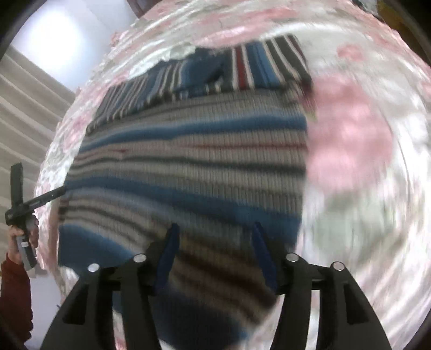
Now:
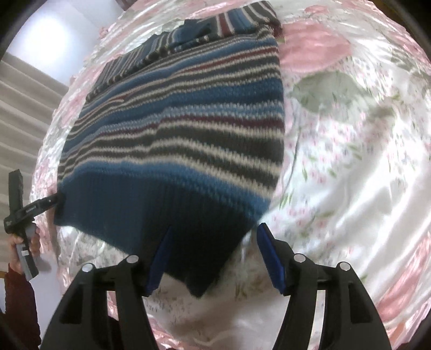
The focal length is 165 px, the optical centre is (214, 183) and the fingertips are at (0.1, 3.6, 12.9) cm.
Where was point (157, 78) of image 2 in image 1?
[159, 138]
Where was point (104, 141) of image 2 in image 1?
[103, 209]
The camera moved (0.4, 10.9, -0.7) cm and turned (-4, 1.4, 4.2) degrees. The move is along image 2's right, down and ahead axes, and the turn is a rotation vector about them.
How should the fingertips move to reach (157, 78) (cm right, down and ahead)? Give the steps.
In image 1: (159, 138)
Lens distortion: too large to triangulate
Estimated depth ≈ 23.3 cm
Right of the camera ≈ -10.0 cm
Down from the camera ≈ -18.3 cm
From the fingertips = (right, down, depth) - fingertips = (-10.0, -18.3, 23.3) - (0.1, 3.6, 12.9) = (-10.1, -21.9, 10.4) cm
Is that point where the fingertips would close? no
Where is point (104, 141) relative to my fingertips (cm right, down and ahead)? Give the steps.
In image 1: (103, 209)
Lens distortion: too large to triangulate
Estimated depth ≈ 22.7 cm
Right of the camera ≈ -18.6 cm
Down from the camera ≈ -7.1 cm
From the fingertips = (right, down, depth) - fingertips = (-18.6, -7.1, 22.7) - (0.1, 3.6, 12.9) = (-18.7, -10.7, 9.8) cm
Is that point where the fingertips would close? no
